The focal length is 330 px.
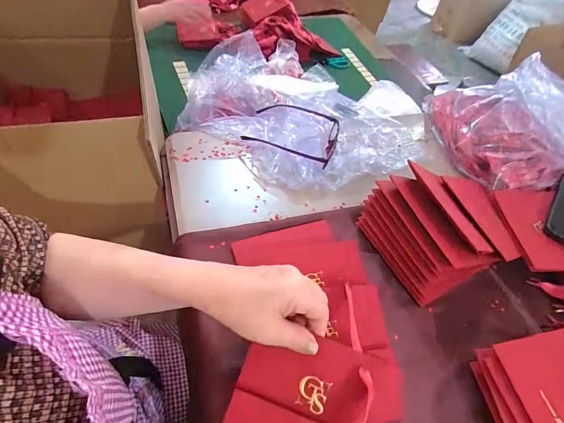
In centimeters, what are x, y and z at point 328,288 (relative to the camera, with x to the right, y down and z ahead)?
(5.6, 9.4, 39.9)

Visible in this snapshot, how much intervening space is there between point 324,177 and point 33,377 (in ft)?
1.363

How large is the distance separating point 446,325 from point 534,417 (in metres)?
0.113

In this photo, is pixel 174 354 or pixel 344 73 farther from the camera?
pixel 344 73

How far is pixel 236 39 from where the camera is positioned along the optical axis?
2.198ft

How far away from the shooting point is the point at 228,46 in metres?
0.698

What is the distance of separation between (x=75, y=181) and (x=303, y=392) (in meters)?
0.426

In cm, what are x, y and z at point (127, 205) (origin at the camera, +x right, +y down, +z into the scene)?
(-24.9, -0.9, 53.0)

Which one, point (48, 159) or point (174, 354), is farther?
point (174, 354)

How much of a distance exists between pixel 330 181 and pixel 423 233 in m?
0.163

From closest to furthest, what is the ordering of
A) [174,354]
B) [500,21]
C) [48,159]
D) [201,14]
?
[48,159], [174,354], [201,14], [500,21]

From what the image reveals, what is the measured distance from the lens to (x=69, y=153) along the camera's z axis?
0.454 metres

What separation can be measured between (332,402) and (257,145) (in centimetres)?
38.0

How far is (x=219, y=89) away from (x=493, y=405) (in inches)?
25.44

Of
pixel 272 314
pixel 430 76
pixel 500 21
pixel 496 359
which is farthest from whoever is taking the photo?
pixel 500 21

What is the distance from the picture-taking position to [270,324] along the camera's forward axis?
276mm

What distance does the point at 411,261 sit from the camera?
0.417 metres

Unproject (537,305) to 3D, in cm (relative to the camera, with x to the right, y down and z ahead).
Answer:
(36.3, 13.4, 46.5)

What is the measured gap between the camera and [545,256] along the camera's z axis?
45.0cm

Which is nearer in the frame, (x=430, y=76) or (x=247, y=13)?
(x=247, y=13)

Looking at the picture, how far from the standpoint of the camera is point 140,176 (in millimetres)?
502

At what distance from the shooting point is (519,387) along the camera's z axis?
1.099 ft

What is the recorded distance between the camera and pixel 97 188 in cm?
49.6
